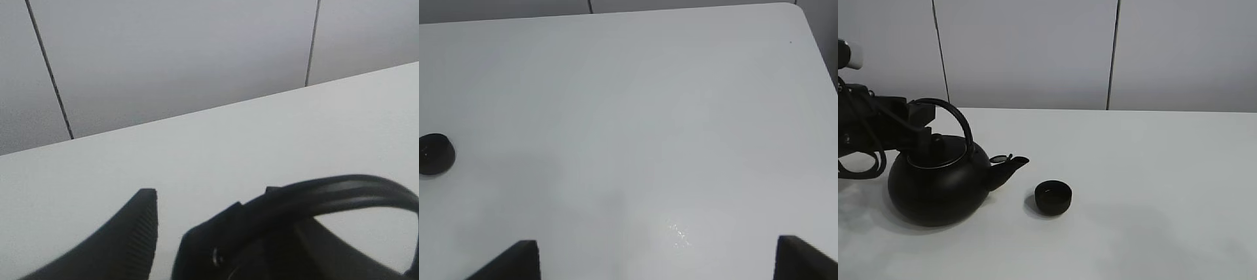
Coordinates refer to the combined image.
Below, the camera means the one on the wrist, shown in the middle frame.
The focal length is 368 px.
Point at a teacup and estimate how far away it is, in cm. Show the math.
Pixel: (431, 153)
Edges: (434, 133), (434, 175)
Size in pixels = 175 - 133 = 42 px
Real size ~ 4.9 cm
Distance from the camera = focal length * real size / size in pixels = 368 * 4.9 / 42 = 42.9 cm
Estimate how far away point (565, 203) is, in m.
0.403
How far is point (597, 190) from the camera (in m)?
0.411
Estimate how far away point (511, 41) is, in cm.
56.2
